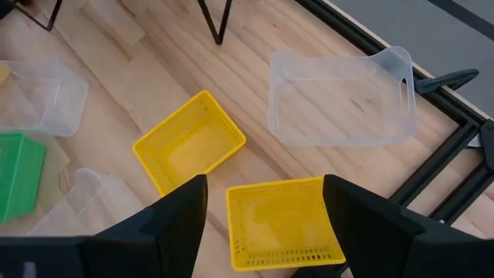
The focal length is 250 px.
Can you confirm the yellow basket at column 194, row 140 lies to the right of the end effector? No
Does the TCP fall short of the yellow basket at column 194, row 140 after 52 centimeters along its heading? No
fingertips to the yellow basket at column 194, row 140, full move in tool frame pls 9.9 centimeters left / 9.9 centimeters down / 32.2 centimeters forward
